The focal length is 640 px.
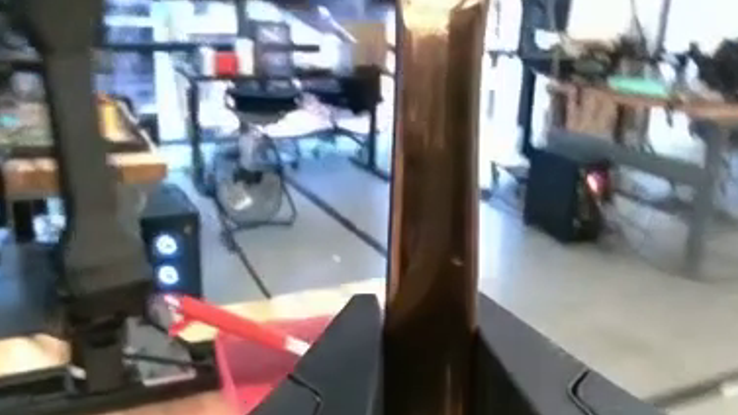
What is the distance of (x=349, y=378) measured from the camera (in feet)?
0.245

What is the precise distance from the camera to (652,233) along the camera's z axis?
11.282 feet

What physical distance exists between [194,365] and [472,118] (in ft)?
2.009

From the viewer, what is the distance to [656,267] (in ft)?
10.512

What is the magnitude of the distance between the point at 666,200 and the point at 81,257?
3.484 metres

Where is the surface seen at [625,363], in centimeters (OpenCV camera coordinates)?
(93.4, 56.7, 230.9)

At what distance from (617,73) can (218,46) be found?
245.7 cm

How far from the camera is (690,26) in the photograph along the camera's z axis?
3940 mm

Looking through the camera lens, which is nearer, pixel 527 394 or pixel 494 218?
pixel 527 394

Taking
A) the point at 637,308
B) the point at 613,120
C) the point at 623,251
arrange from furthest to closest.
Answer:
the point at 613,120, the point at 623,251, the point at 637,308

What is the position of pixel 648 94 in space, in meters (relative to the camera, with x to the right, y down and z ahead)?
(1.406, -0.565, 3.204)

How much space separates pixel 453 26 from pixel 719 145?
11.180 ft

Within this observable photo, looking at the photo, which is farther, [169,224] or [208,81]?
[208,81]

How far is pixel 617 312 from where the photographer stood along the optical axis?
2712 mm

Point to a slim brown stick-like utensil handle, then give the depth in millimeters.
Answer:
(431,147), 83 millimeters

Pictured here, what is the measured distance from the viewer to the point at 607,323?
102.79 inches

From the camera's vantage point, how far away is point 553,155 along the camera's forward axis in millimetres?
3518

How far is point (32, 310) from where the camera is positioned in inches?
92.37
